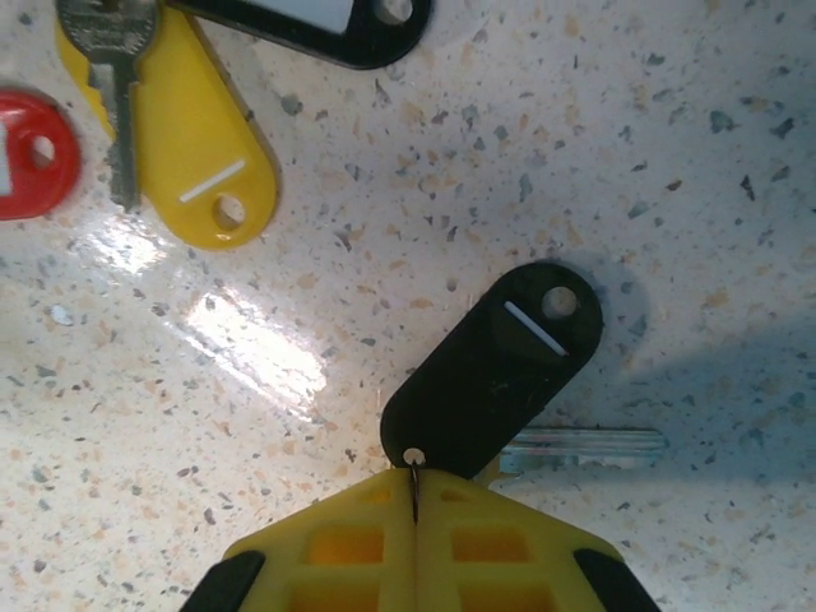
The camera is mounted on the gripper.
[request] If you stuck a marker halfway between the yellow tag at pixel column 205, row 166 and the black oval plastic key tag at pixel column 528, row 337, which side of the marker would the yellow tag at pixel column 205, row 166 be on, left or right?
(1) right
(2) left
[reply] (2)
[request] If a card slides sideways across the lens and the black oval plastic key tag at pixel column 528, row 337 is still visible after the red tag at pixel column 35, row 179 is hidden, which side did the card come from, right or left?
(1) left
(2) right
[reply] (1)
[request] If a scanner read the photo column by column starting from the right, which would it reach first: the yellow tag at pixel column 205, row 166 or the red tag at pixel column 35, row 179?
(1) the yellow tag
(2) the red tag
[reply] (1)
